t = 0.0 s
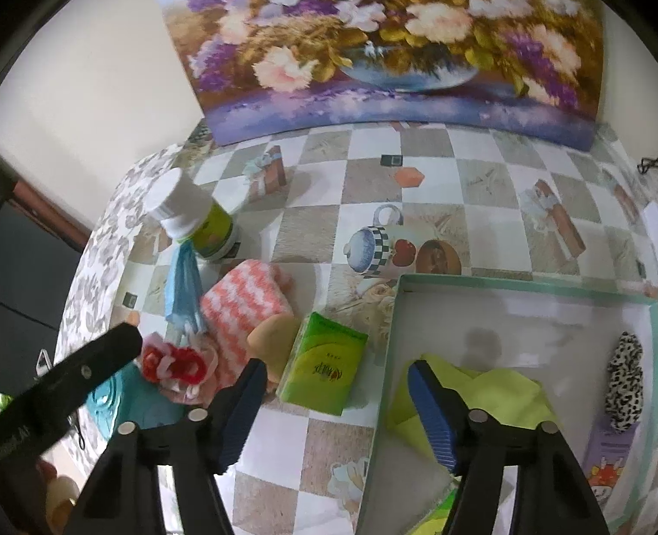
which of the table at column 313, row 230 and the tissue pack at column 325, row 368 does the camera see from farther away Probably the table.
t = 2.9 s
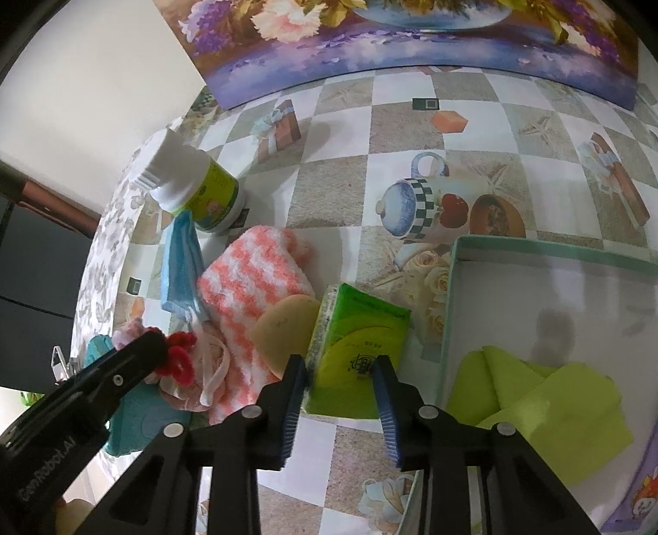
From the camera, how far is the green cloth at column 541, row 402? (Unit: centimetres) Looks like 9.2cm.
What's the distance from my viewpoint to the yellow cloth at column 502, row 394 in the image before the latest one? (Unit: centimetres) Maybe 13.8cm.
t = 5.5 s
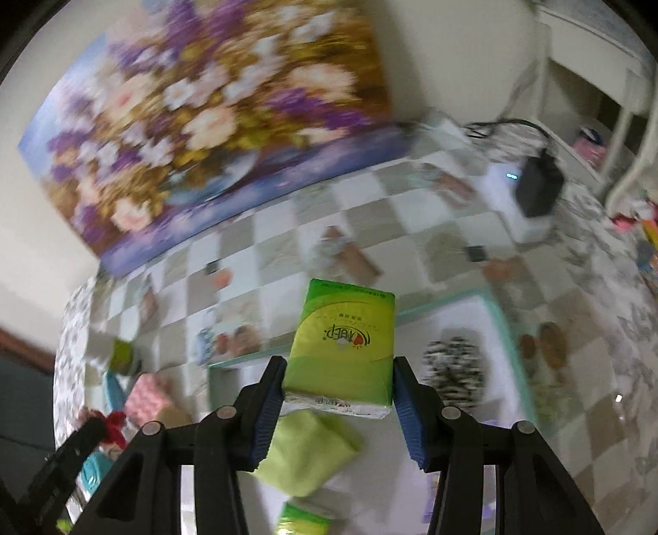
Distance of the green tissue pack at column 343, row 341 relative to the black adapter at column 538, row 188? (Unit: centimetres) It's about 25.9cm.
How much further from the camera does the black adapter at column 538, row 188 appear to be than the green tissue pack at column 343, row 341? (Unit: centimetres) 9.5cm.
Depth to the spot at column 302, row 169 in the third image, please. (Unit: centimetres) Its depth is about 37.0cm.
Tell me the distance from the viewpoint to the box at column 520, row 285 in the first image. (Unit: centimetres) Somewhere near 16.2cm.
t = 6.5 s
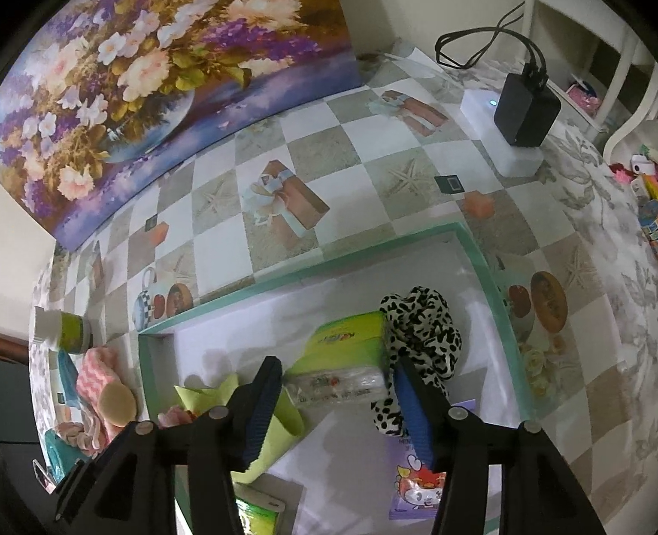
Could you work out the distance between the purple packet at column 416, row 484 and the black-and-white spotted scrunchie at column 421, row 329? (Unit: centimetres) They're about 11.0cm apart.
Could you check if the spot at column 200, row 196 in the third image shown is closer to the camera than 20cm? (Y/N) N
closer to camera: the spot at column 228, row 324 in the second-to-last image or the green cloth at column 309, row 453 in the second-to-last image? The green cloth at column 309, row 453 in the second-to-last image is nearer the lens.
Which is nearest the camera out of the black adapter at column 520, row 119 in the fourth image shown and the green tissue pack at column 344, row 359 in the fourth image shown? The green tissue pack, I think.
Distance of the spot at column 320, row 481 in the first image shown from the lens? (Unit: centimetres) Somewhere near 15.8cm.
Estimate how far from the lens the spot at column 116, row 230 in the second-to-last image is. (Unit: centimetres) The spot at column 116, row 230 in the second-to-last image sits about 36.0cm away.
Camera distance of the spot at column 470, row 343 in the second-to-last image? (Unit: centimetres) Estimated at 20.8cm.
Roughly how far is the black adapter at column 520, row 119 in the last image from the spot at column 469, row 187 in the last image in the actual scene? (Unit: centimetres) Just about 8.6cm.
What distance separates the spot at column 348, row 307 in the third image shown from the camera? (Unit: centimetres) Looks like 11.5cm.
